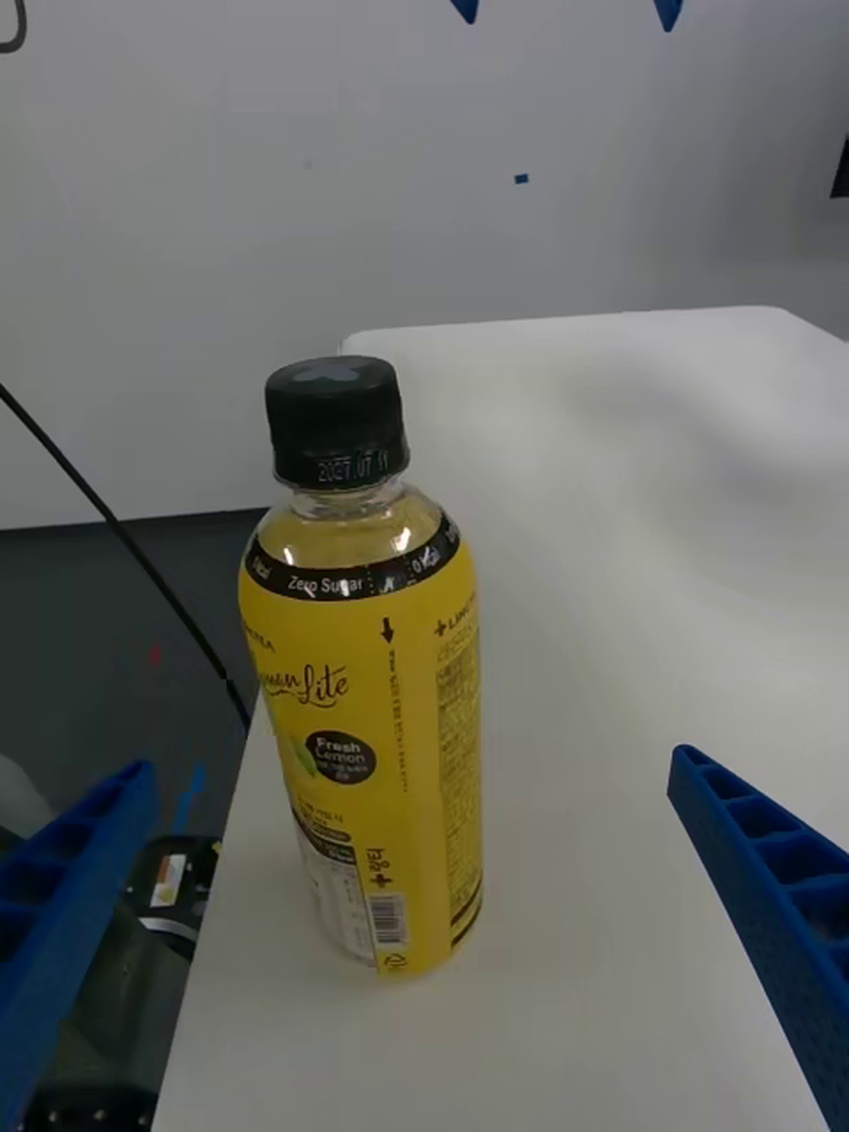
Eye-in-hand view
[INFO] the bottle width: 5.7 cm
